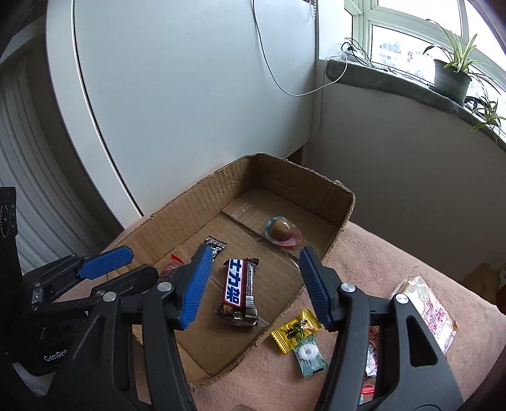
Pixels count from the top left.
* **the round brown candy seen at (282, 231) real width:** 3 cm
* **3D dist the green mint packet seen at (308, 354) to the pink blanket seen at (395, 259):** 17 cm
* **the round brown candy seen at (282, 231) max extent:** 5 cm
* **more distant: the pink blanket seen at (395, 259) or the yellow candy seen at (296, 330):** the pink blanket
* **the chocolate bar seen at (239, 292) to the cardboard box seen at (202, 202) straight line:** 13 cm
